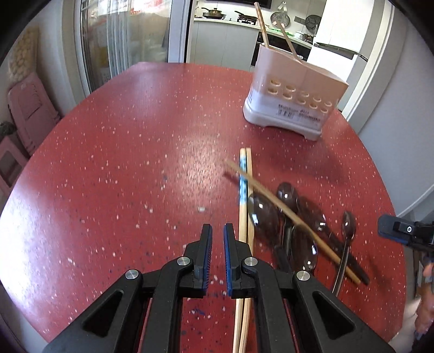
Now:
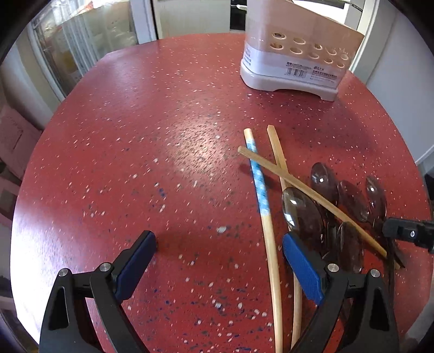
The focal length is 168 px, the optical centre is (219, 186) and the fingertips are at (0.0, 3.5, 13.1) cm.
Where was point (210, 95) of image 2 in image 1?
[215, 121]
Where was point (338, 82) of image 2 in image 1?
[321, 124]
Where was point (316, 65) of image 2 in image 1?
[302, 109]
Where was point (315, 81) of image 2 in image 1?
[300, 122]
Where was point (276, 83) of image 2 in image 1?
[268, 121]
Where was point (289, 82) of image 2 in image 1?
[278, 121]
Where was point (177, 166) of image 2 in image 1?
[180, 163]
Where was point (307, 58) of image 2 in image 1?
[295, 103]
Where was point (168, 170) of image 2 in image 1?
[172, 164]
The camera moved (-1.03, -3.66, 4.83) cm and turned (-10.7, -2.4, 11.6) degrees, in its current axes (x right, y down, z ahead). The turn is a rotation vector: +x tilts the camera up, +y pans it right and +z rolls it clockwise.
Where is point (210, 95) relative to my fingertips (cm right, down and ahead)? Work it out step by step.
Match in image 1: (215, 121)
Lens distortion: too large to triangulate
Depth by eye ≈ 18.3 cm
Right of the camera ≈ -1.0 cm
Down from the camera ≈ -11.0 cm
From the fingertips = (right, down, depth) − fingertips = (-1.0, -11.0, 18.3) − (0.0, 3.5, 13.1) = (-1.0, -14.5, 5.2) cm
Would closing now pinch that exact spot? no
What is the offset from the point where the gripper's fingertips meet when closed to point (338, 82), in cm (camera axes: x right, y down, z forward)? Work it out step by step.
Match in image 1: (321, 124)
Lens distortion: too large to triangulate
Depth by eye ≈ 16.0 cm
Right of the camera ≈ 17.2 cm
Down from the camera ≈ -15.0 cm
From the fingertips = (right, down, depth) − fingertips = (17.2, -15.0, 16.0) − (0.0, 3.5, 13.1) = (17.2, -18.5, 2.9) cm
Would closing now pinch that exact spot? no
